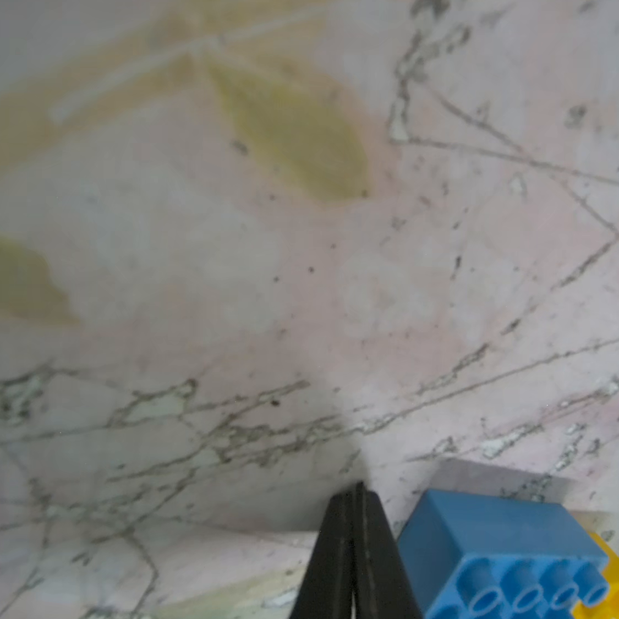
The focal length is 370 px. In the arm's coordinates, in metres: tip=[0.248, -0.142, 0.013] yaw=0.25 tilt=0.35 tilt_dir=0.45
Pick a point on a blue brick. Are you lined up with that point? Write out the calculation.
Blue brick: pixel (502, 560)
Where the gripper would land: (351, 510)
Gap right in the picture ≈ 0.034 m
Gap up in the picture ≈ -0.011 m
Picture right, in the arm's axes = (cos(yaw), sin(yaw)) = (cos(0.25), sin(0.25)) = (0.969, 0.247)
Picture up, in the arm's axes = (-sin(yaw), cos(yaw)) = (-0.247, 0.969)
Move = gap right × picture right + gap up × picture up = 0.034 × (0.969, 0.247) + (-0.011) × (-0.247, 0.969) = (0.036, -0.002) m
Target = tip + move = (0.248, -0.142) + (0.036, -0.002) = (0.284, -0.144) m
Length of the move = √(0.036² + (-0.002)²) = 0.036 m
Lined up (within 0.02 m)? 0.036 ≥ 0.02, so no
